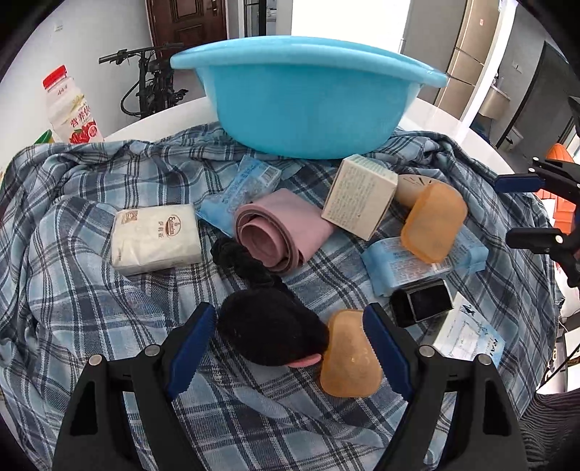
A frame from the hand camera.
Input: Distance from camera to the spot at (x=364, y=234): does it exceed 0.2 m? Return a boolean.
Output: false
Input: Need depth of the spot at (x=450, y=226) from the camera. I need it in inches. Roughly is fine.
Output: ~5 in
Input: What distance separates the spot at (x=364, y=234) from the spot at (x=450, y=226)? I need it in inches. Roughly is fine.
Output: ~3 in
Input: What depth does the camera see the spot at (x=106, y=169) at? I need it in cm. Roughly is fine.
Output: ~19 cm
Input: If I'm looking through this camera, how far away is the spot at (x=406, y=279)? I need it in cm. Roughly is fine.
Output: ~15 cm
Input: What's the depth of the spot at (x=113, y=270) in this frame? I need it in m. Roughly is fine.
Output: ~0.12 m
